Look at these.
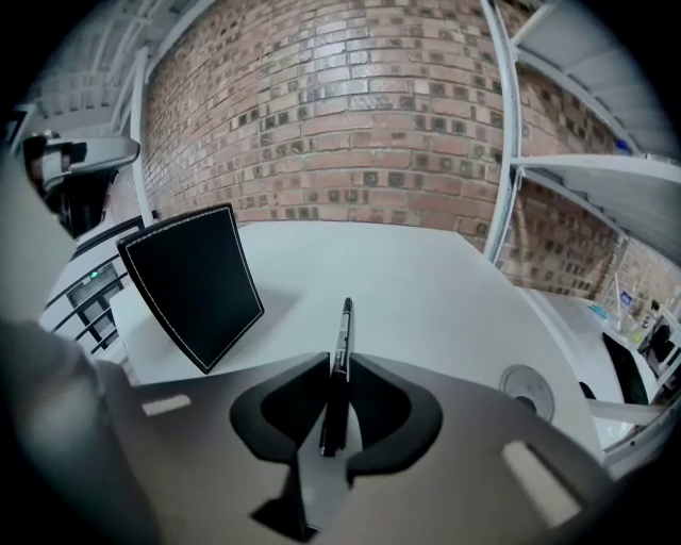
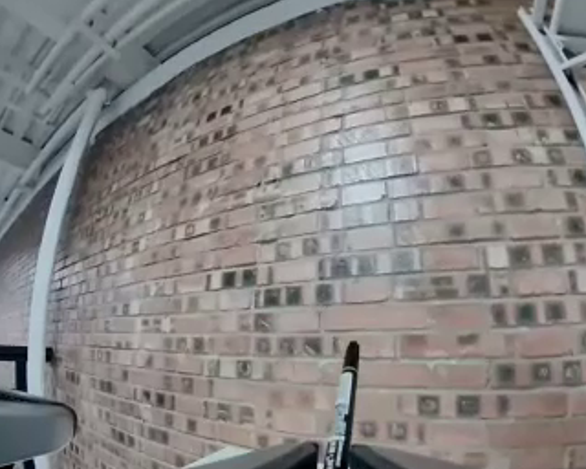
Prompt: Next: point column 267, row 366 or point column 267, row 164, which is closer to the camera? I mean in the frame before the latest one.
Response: Point column 267, row 366, by the look of it.

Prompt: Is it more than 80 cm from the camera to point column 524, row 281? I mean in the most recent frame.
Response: no

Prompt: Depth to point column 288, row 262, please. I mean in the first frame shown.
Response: Maybe 30.5 cm.

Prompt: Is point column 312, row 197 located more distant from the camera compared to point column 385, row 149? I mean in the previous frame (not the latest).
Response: yes

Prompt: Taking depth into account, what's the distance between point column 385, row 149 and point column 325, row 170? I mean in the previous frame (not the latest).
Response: Roughly 20.5 cm.

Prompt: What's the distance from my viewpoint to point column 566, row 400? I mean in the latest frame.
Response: I'd say 30.1 cm.

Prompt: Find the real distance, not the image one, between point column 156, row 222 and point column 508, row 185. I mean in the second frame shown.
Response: Somewhere around 108.6 cm.

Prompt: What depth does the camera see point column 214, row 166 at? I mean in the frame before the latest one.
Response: The camera is 56.9 cm from point column 214, row 166.

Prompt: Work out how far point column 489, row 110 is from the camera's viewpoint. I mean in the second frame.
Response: It's 60.1 cm away.

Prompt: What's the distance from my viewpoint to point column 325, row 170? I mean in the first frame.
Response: Depth: 48.2 cm.

